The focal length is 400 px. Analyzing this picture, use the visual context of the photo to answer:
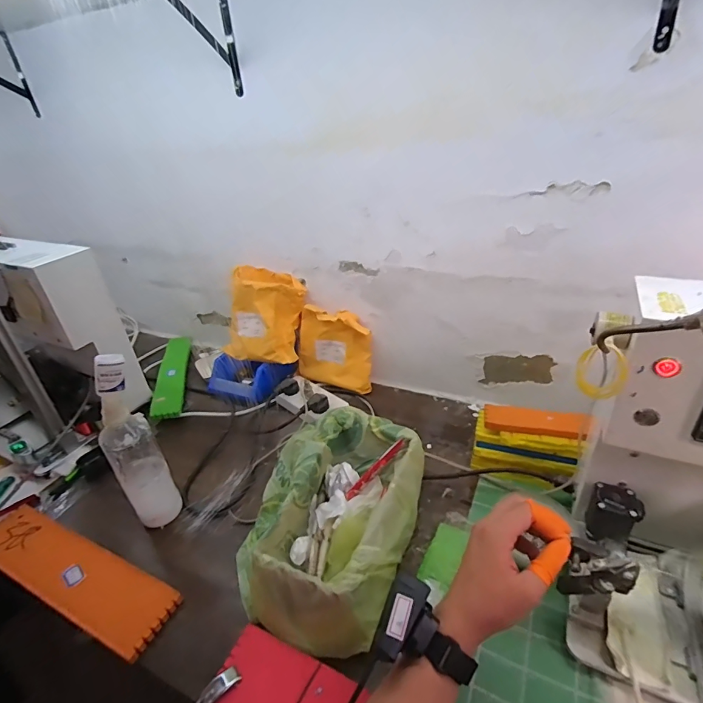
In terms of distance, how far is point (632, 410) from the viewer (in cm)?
40.3

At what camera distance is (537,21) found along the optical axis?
488 mm

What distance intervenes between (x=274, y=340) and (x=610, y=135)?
628mm

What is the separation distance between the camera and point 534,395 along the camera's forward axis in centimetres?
73.7

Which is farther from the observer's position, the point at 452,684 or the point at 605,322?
the point at 605,322

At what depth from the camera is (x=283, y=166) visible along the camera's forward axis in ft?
2.44

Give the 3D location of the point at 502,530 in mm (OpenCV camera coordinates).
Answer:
(146, 173, 391)

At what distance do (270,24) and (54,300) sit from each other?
1.814ft

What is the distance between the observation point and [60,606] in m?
0.50

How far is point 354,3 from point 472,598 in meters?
0.74

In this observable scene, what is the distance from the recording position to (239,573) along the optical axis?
21.28 inches

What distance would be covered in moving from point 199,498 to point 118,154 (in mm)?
847

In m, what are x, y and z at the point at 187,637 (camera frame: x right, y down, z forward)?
(-0.205, 0.356, 0.504)

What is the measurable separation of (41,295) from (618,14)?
0.88m

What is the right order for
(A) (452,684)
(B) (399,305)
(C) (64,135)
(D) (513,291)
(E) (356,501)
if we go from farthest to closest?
(C) (64,135) → (B) (399,305) → (D) (513,291) → (E) (356,501) → (A) (452,684)

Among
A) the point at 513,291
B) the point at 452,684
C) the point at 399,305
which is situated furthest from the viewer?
the point at 399,305

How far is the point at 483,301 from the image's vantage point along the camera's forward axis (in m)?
0.69

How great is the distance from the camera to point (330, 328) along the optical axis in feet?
2.66

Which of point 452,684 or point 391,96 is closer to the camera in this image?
point 452,684

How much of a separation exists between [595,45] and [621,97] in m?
0.07

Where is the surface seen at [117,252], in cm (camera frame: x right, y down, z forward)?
(-60.4, -25.6, 104.3)

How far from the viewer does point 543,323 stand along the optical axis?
0.67m

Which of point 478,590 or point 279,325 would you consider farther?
point 279,325
